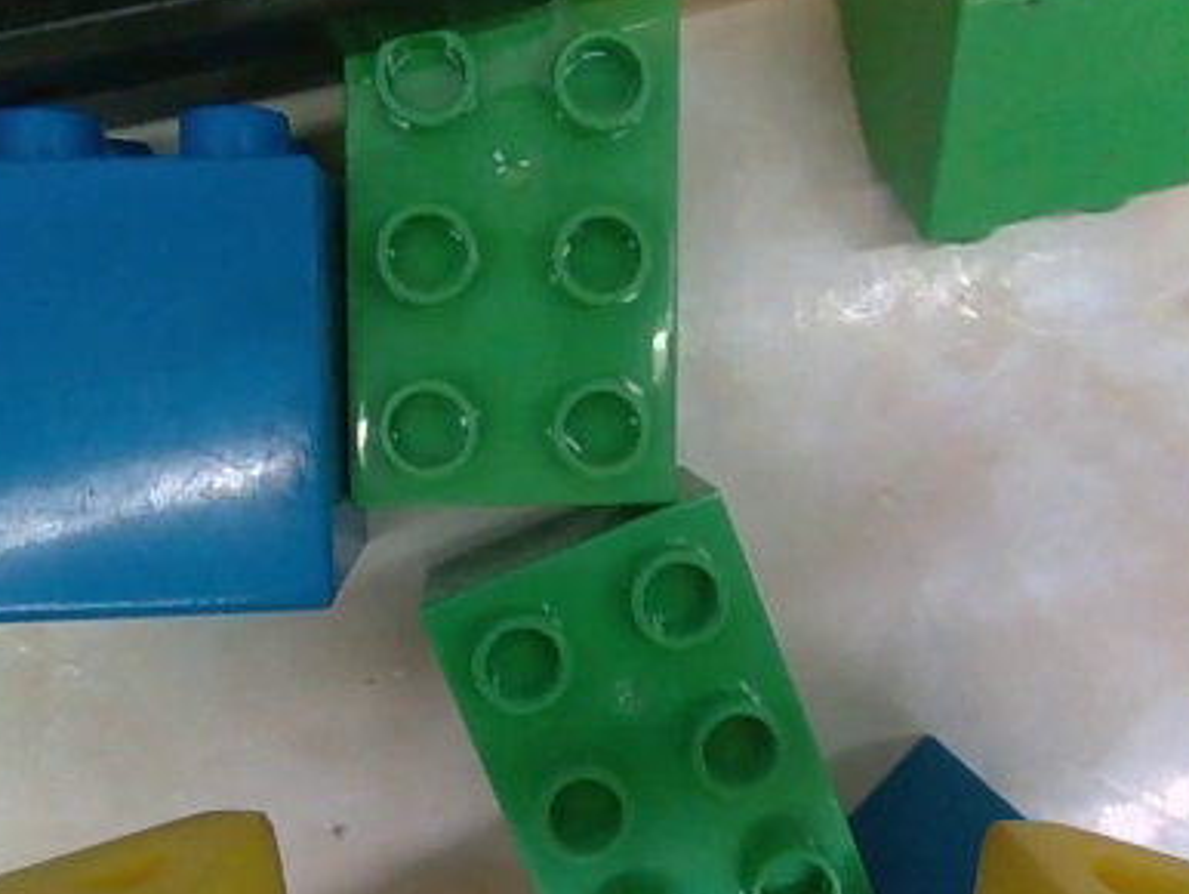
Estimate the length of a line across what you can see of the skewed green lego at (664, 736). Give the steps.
True size ≈ 3.1 cm
Edge pixels: (501, 802), (793, 685)
Size in the image = sqrt((793 - 501)^2 + (802 - 685)^2) = 315 px
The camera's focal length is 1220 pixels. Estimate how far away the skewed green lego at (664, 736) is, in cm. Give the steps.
Depth = focal length * true size / size in the image = 1220 * 3.1 / 315 = 12.0 cm
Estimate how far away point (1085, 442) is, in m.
0.143
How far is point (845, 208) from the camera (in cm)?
13.7
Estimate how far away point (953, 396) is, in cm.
14.0
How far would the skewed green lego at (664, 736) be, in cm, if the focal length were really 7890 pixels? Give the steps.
Depth = focal length * true size / size in the image = 7890 * 3.1 / 315 = 77.6 cm
